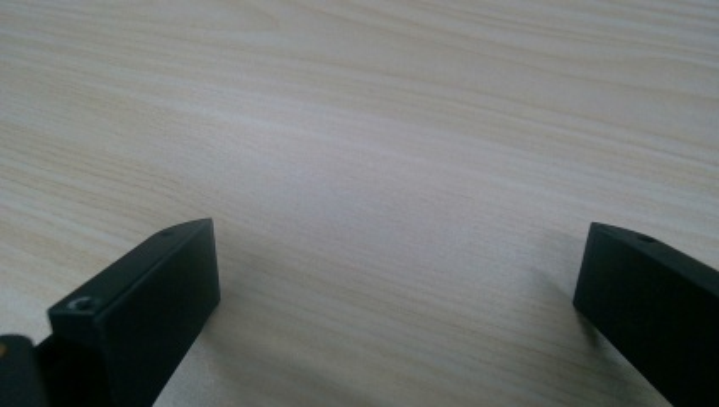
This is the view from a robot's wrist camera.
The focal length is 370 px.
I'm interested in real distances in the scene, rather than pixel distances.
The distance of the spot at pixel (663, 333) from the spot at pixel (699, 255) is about 61 mm.
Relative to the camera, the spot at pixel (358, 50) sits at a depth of 140 mm.
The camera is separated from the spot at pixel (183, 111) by 127 mm.
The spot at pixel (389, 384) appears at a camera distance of 90 mm.
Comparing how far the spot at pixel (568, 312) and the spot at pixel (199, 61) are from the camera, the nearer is the spot at pixel (568, 312).
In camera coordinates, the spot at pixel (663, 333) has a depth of 63 mm.
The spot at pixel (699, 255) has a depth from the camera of 104 mm.
